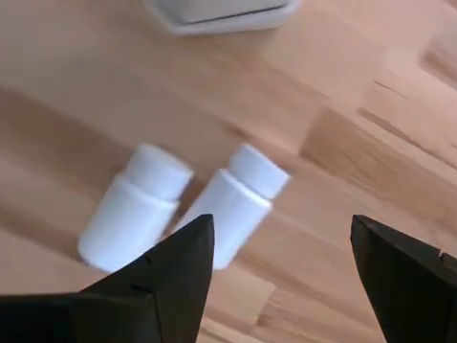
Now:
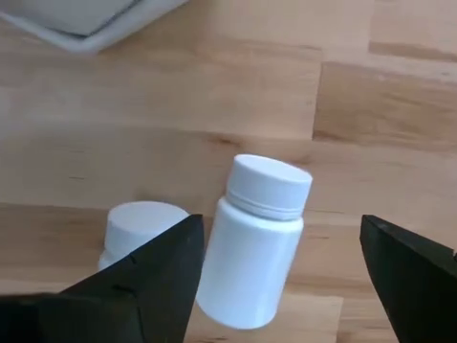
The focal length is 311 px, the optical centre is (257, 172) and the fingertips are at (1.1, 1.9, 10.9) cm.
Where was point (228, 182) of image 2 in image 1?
[231, 158]
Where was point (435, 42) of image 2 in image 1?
[401, 125]
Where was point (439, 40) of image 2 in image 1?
[404, 125]
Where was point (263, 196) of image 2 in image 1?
[255, 174]
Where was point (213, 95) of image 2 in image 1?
[242, 97]
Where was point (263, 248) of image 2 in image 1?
[241, 209]
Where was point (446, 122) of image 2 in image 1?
[391, 180]
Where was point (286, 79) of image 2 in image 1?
[296, 107]
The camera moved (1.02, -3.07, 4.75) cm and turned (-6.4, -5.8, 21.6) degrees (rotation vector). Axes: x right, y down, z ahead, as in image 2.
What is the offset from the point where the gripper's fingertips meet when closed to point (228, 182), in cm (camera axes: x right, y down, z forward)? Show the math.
In image 1: (231, 158)
Lens distortion: small
Corrected for the turn = (231, 158) rotated by (6.4, 5.8, -21.6) degrees = (252, 129)
Shift in y = 129 - 182 = -53 px
Pixels from centre = 129 - 172 = -43 px
Depth = (focal length × move down - pixels from centre × move ahead) / shift = (311 × (-3.07) - (-43) × 4.75) / (-53) = (-954.77 - (-204.25)) / (-53) = -750.52 / (-53) = 14.2 cm
Right of the camera = (x - centre x) × depth / focal length = (228 - 257) × 14.2 / 311 = -1.3 cm
Down from the camera = (y - centre y) × depth / focal length = (182 - 172) × 14.2 / 311 = 0.5 cm
Offset = (right, down, depth) - fingertips = (-1.3, 0.5, 14.2) - (1.1, 1.9, 10.9) = (-2.4, -1.4, 3.3) cm
Is that point where the fingertips would close? no
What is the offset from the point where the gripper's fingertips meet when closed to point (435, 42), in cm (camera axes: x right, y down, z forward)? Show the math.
In image 1: (401, 125)
Lens distortion: small
Corrected for the turn = (401, 125) rotated by (6.4, 5.8, -21.6) degrees = (409, 25)
Shift in x = 409 - 435 = -26 px
Pixels from centre = 409 - 257 = 152 px
Depth = (focal length × move right - pixels from centre × move ahead) / shift = (311 × 1.02 - 152 × 4.75) / (-26) = (317.22 - 722) / (-26) = -404.78 / (-26) = 15.6 cm
Right of the camera = (x - centre x) × depth / focal length = (435 - 257) × 15.6 / 311 = 8.9 cm
Down from the camera = (y - centre y) × depth / focal length = (42 - 172) × 15.6 / 311 = -6.5 cm
Offset = (right, down, depth) - fingertips = (8.9, -6.5, 15.6) - (1.1, 1.9, 10.9) = (7.8, -8.4, 4.7) cm
Is that point where the fingertips would close? no
